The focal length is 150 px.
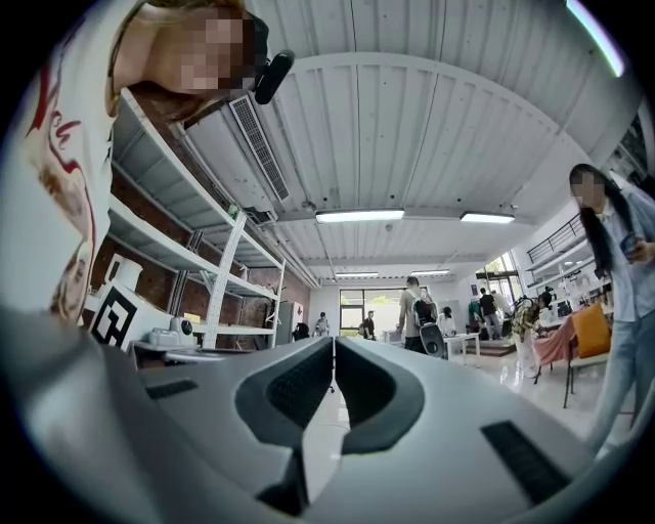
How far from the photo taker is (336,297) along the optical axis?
5.47m

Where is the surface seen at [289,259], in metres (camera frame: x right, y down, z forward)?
(-1.009, -0.047, 3.481)

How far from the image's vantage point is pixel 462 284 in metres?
4.92

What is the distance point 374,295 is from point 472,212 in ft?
13.08

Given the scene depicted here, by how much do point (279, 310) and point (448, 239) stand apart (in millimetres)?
4025

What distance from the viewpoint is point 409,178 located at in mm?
1851

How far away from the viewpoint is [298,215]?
2.54 metres

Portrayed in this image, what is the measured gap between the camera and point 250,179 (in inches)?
62.94

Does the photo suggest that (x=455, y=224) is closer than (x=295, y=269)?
Yes

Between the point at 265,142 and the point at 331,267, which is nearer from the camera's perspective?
the point at 265,142

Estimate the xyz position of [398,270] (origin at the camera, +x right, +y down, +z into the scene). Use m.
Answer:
(2.136, 0.300, 4.807)

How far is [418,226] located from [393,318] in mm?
3351

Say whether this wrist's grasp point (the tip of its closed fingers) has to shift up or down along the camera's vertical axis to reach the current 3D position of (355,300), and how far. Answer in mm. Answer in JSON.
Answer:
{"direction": "down", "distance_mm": 1315}

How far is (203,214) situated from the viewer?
108.0 centimetres

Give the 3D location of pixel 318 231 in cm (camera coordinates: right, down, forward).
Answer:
(-28.5, -60.0, 307.5)

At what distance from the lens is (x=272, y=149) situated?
157.2 centimetres

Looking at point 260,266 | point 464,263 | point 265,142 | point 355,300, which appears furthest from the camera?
point 355,300

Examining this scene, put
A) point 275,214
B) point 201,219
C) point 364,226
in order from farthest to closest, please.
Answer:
point 364,226, point 275,214, point 201,219

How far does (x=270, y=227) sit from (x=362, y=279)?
152.23 inches

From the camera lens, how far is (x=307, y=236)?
338.1cm

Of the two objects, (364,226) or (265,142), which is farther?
(364,226)

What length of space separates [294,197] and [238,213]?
47.14 inches

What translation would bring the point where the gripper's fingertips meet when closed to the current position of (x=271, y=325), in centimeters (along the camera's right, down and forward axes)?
(-96.6, 97.3, 215.3)

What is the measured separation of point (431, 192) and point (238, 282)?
2.79 meters

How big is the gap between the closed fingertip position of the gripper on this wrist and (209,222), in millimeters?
1642

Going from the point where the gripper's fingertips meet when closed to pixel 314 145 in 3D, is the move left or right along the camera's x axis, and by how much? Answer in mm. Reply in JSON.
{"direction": "left", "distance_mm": 204}

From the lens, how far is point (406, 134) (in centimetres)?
132.6
